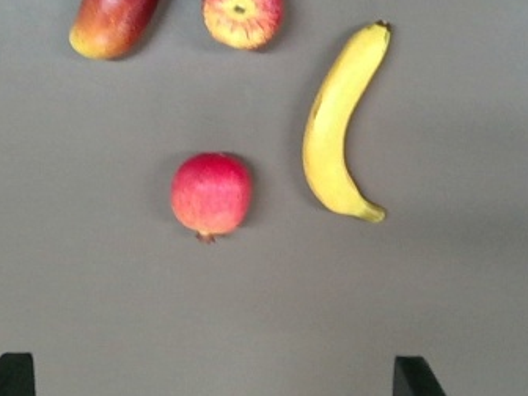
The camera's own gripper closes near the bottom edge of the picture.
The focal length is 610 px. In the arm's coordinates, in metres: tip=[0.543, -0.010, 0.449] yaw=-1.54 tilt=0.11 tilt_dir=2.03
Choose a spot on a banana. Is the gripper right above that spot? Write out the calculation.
Banana: pixel (326, 165)
Going straight down, the gripper lands at: (288, 158)
Error right in the image: about 0.037 m
Error up in the image: about -0.002 m
Image right, in the arm's axes = (cos(yaw), sin(yaw)) = (cos(-1.54), sin(-1.54)) = (0.031, -1.000)
Image up, in the arm's axes = (-sin(yaw), cos(yaw)) = (1.000, 0.031)
Move = error right * image right + error up * image up = 0.037 * (0.031, -1.000) + (-0.002) * (1.000, 0.031) = (-0.001, -0.037) m
Target = tip + move = (0.543, -0.010) + (-0.001, -0.037) = (0.542, -0.047) m
Length of the move = sqrt((-0.001)^2 + (-0.037)^2) = 0.037 m
Lined up (within 0.02 m)? 0.037 >= 0.02, so no
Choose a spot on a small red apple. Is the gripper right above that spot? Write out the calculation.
Small red apple: pixel (241, 2)
Going straight down, the gripper lands at: (288, 158)
Error right in the image: about -0.037 m
Error up in the image: about 0.146 m
Image right, in the arm's axes = (cos(yaw), sin(yaw)) = (cos(-1.54), sin(-1.54)) = (0.031, -1.000)
Image up, in the arm's axes = (-sin(yaw), cos(yaw)) = (1.000, 0.031)
Move = error right * image right + error up * image up = -0.037 * (0.031, -1.000) + 0.146 * (1.000, 0.031) = (0.145, 0.042) m
Target = tip + move = (0.543, -0.010) + (0.145, 0.042) = (0.688, 0.032) m
Length of the move = sqrt(0.145^2 + 0.042^2) = 0.151 m
Lined up (within 0.02 m)? 0.151 >= 0.02, so no
